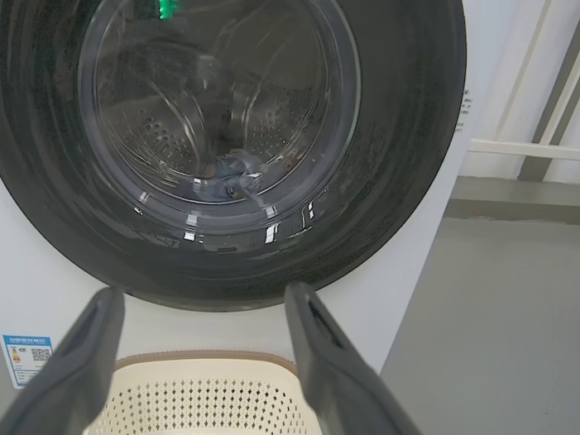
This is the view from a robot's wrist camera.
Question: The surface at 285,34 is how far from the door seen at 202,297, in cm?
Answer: Around 29.7 centimeters, point to point.

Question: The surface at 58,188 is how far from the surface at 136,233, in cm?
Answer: Around 9.4 centimeters, point to point.

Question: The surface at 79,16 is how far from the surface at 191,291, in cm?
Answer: Around 30.3 centimeters, point to point.

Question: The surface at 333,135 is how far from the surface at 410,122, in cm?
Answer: Around 7.7 centimeters, point to point.

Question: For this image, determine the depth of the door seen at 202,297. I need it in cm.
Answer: The camera is 46.3 centimeters from the door seen at 202,297.

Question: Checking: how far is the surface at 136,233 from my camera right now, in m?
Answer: 0.425 meters or so.

